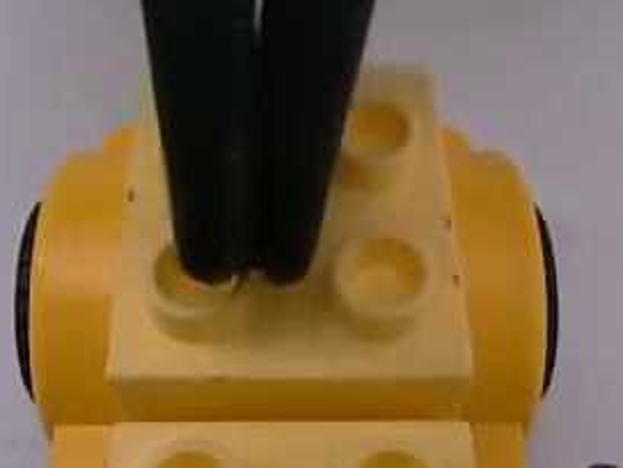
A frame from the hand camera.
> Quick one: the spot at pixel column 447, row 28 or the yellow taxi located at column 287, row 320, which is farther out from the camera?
the spot at pixel column 447, row 28
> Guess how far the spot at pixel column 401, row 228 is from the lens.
8.6 centimetres
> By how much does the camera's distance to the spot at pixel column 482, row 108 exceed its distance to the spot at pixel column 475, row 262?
5.2 centimetres
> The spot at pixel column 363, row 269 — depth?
8.2 centimetres
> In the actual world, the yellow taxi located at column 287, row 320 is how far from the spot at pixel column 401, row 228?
1.5 centimetres
